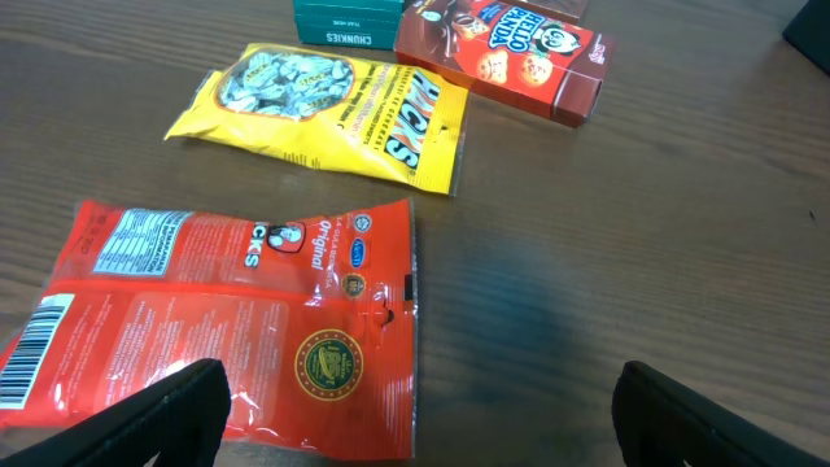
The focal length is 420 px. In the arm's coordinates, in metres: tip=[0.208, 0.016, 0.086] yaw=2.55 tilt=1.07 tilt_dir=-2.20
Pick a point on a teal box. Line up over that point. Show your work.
Teal box: at (330, 36)
Going straight down, the gripper lands at: (399, 440)
Offset right in the picture: about -0.061 m
Offset up in the picture: about 0.274 m
Picture right, in the arm's axes = (cos(yaw), sin(yaw)) = (cos(2.55), sin(2.55)) = (-0.830, 0.558)
Picture up, in the arm's axes = (-sin(yaw), cos(yaw)) = (-0.558, -0.830)
Move = offset right * picture right + offset up * picture up = -0.061 * (-0.830, 0.558) + 0.274 * (-0.558, -0.830) = (-0.102, -0.261) m
New position = tip + move = (0.208, 0.016) + (-0.102, -0.261) = (0.106, -0.245) m
Distance to move = sqrt((-0.102)^2 + (-0.261)^2) = 0.280 m
Lined up before the move (within 0.02 m)? 0.280 >= 0.02, so no
